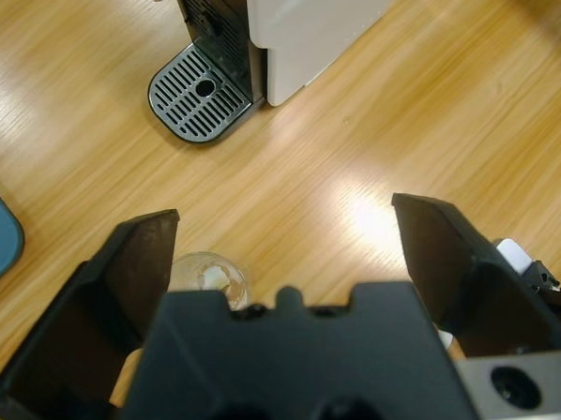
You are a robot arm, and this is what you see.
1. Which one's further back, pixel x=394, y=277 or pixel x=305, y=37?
Pixel x=394, y=277.
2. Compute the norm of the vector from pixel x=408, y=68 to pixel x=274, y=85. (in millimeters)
Roughly 167 mm.
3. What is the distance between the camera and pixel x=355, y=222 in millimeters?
Roughly 295 mm.
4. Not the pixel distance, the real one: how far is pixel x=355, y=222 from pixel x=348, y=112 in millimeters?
Roughly 119 mm.
